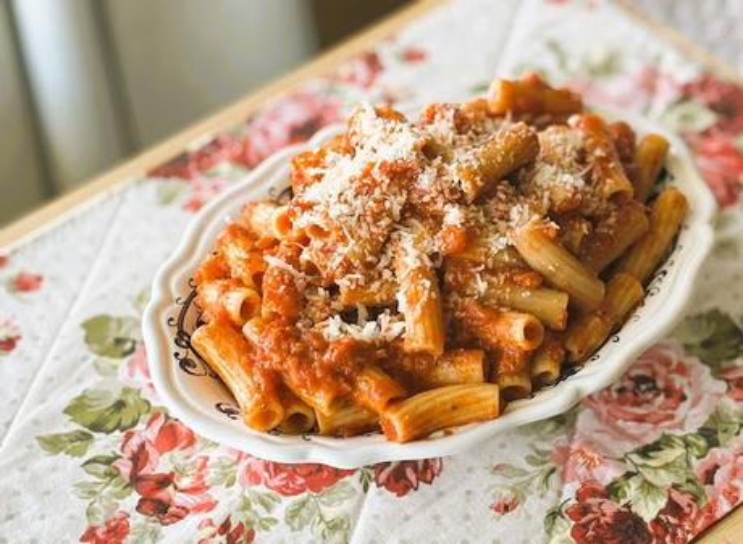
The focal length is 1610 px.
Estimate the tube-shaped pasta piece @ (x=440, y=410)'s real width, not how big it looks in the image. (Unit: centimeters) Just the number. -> 1.5
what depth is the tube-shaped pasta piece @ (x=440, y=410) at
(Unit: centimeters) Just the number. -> 61.9
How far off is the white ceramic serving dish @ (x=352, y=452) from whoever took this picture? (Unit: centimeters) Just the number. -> 60.9
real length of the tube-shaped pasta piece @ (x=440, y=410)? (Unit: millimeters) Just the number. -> 46
